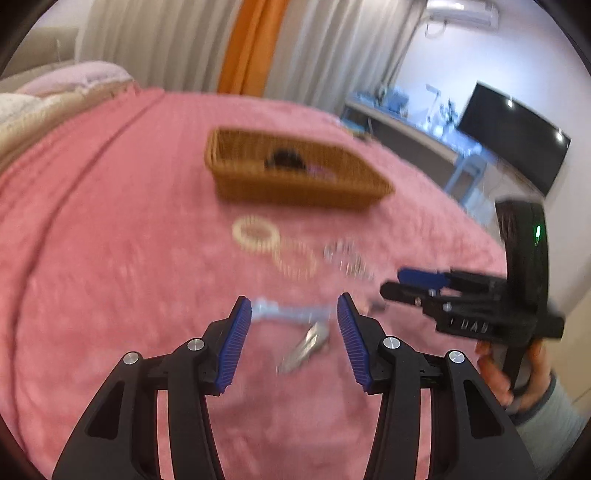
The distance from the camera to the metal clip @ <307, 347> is 17.1 centimeters.
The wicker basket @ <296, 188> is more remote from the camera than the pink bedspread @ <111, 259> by 11.1 centimeters.
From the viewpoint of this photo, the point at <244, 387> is 13.3 centimeters away.
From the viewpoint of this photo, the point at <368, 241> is 31.2 centimeters away.
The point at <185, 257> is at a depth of 20.3 centimeters.
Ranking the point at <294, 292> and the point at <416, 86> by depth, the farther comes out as the point at <416, 86>.
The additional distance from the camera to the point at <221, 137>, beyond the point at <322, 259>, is 9.4 centimeters.
